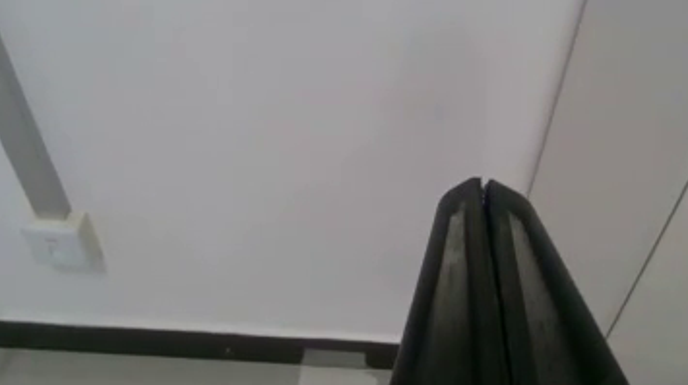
Of point (646, 155) and point (18, 306), the more remote from the camera is point (18, 306).
The 3D distance between point (454, 60) and point (18, 306) comes to 72.5 cm.
Of point (390, 20) and point (663, 196), the one nearer the lens is point (663, 196).
